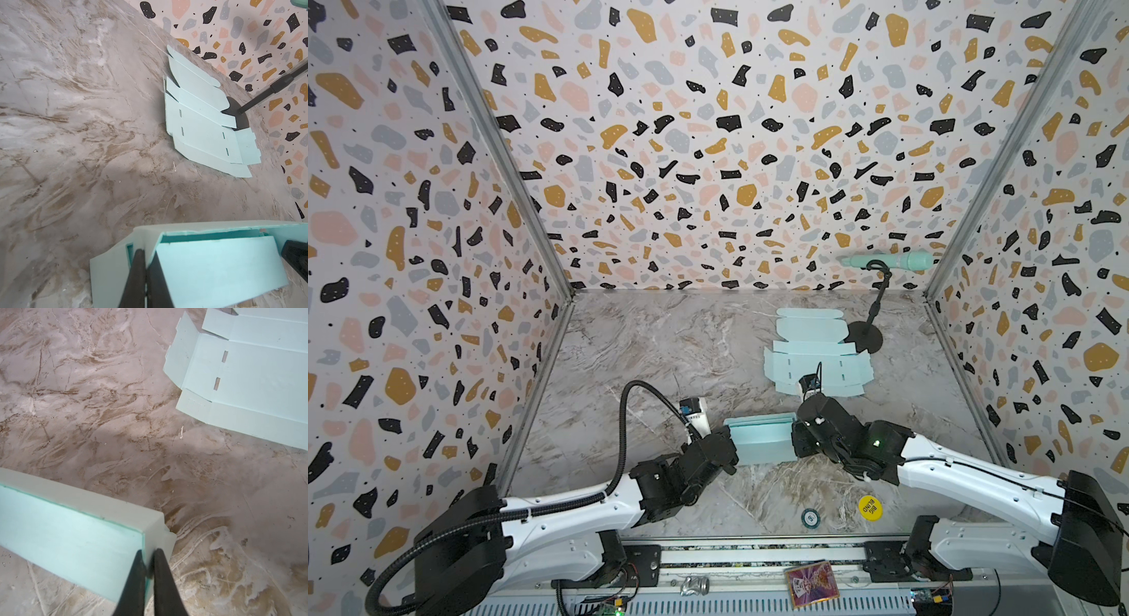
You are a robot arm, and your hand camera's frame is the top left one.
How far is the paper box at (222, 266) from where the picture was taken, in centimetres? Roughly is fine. It's 12cm away.
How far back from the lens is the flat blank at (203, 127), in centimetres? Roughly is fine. Around 41cm.
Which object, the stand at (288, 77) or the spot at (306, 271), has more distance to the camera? The stand at (288, 77) is the farther one.
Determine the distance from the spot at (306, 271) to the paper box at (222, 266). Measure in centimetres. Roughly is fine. Just about 9cm.
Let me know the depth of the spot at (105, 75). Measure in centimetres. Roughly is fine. I'd estimate 29cm.
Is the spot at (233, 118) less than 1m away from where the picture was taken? Yes
